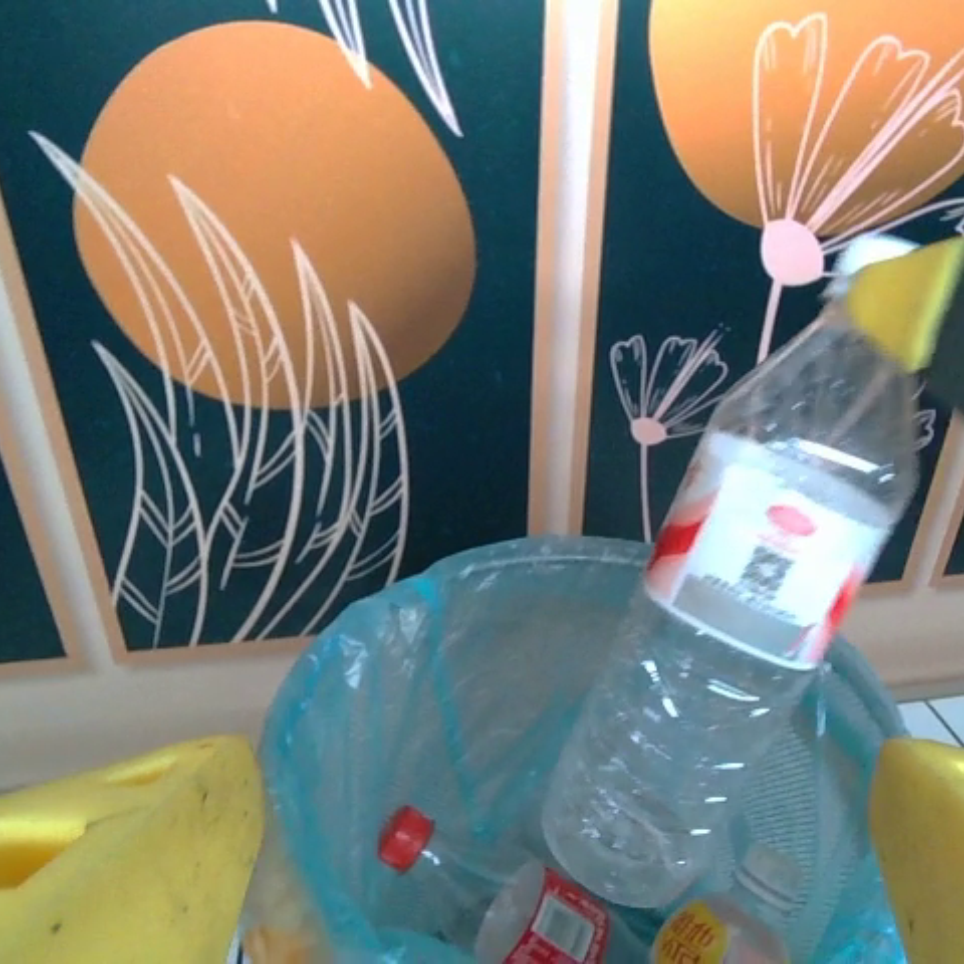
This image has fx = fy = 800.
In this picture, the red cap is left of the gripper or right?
left
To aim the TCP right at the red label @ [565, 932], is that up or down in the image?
down
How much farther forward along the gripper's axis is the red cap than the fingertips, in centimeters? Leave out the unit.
21.8
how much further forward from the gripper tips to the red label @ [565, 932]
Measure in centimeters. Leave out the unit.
19.7
